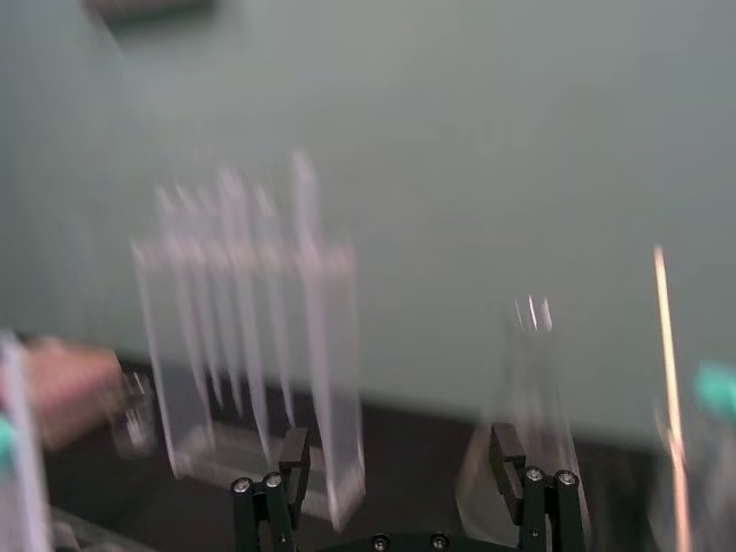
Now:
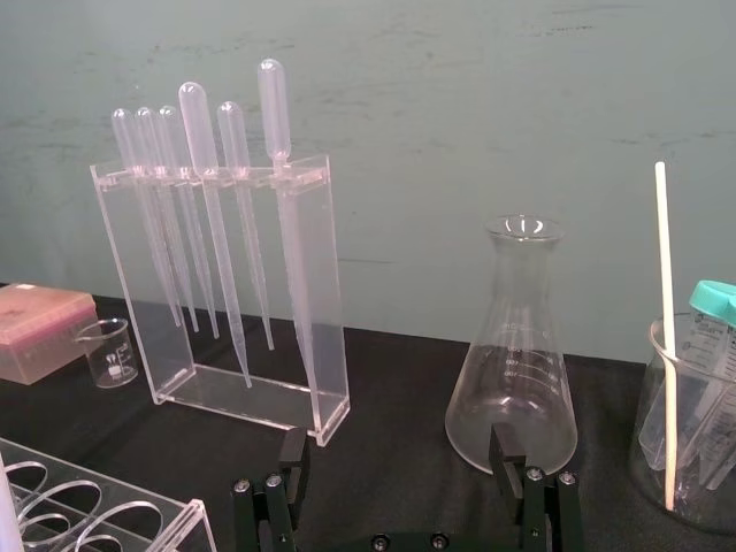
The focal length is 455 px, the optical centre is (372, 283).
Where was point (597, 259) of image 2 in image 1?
[606, 328]
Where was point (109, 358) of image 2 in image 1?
[129, 416]
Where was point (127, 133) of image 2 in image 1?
[168, 214]
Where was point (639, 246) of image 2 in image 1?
[648, 317]
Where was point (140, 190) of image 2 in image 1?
[176, 264]
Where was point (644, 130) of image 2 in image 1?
[647, 207]
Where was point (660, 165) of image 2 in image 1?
[659, 254]
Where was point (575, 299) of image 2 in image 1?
[586, 367]
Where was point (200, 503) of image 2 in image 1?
out of view
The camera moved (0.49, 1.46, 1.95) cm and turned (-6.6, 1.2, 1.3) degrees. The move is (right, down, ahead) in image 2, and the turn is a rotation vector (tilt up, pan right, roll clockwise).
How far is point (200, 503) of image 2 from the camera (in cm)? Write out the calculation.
Match in image 1: out of view, so can't triangulate
Estimated depth ≈ 17.9 cm
